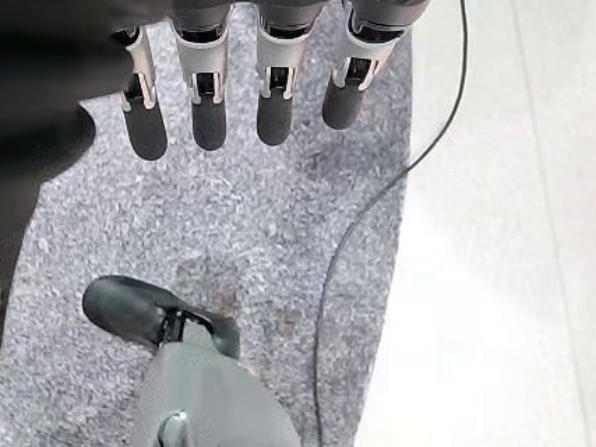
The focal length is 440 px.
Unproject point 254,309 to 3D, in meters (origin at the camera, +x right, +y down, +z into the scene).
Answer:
(-0.056, 0.112, 0.565)

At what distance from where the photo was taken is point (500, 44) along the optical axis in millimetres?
748

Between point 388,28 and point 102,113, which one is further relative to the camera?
point 102,113

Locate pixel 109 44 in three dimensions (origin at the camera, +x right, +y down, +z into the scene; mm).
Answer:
(-28, -26, 63)

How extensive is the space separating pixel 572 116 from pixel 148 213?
670mm

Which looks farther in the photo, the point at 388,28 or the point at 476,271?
the point at 476,271

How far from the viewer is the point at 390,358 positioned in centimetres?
62.2

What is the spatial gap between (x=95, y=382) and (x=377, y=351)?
36.7 cm

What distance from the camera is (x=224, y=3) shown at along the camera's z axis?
0.11 meters

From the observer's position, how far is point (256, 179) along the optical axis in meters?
0.59

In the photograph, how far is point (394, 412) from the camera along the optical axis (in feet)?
2.02

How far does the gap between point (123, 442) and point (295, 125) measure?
0.46m

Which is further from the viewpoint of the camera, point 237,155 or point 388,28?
point 237,155

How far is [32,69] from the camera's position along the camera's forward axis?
0.05m

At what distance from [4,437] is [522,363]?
68.5 centimetres

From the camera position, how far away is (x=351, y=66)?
15.0 centimetres

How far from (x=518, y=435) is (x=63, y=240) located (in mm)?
670

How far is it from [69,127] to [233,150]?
1.746 feet

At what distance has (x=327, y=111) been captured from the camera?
18.7 centimetres

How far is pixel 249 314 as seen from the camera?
1.844ft

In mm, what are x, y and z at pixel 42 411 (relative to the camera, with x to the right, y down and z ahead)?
(-297, 220, 478)
